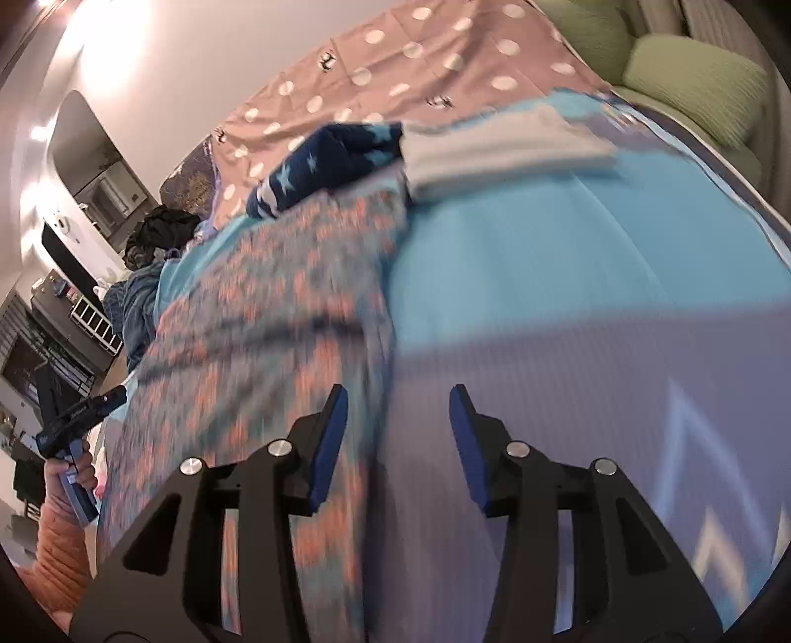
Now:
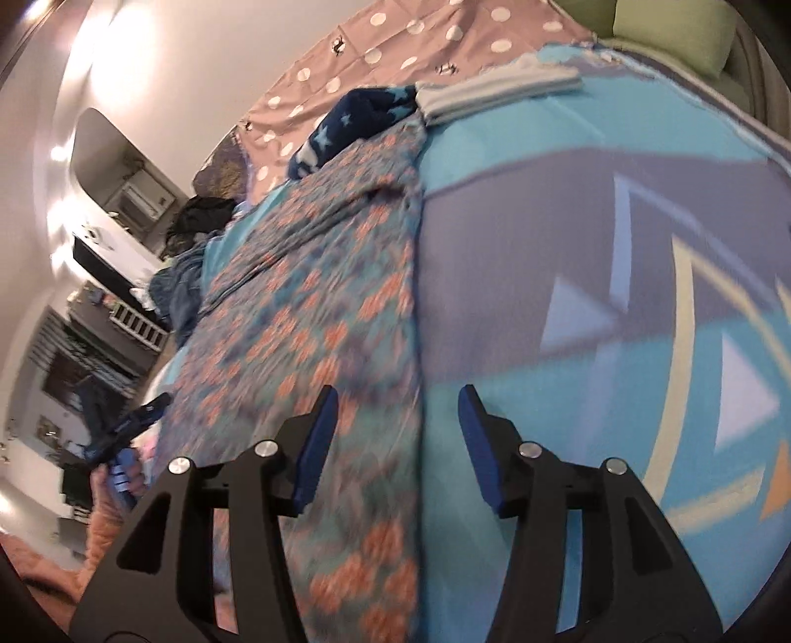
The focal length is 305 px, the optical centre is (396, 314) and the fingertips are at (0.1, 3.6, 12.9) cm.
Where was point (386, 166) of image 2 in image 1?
[344, 274]
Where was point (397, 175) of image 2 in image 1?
[359, 304]
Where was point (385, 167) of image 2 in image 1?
[343, 275]
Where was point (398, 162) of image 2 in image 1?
[361, 272]
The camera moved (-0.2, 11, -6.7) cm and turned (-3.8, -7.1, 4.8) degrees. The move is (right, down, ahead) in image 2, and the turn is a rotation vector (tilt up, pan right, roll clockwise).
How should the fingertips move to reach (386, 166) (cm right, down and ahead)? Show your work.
Match in image 1: (344, 274)
Lens distortion: too large to triangulate
Depth ≈ 29.7 cm
Right of the camera ≈ -1.1 cm
Down from the camera ≈ -15.7 cm
From the fingertips = (right, down, depth) - fingertips = (-1.1, -15.7, 29.7) - (0.1, 3.6, 12.9) = (-1.2, -19.3, 16.8) cm
Would closing now pinch that exact spot? no
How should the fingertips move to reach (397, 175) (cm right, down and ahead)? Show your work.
Match in image 1: (359, 304)
Lens distortion: too large to triangulate
Depth ≈ 26.5 cm
Right of the camera ≈ 0.1 cm
Down from the camera ≈ -13.1 cm
From the fingertips = (right, down, depth) - fingertips = (0.1, -13.1, 26.5) - (0.1, 3.6, 12.9) = (0.0, -16.7, 13.6) cm
Would closing now pinch that exact spot? no
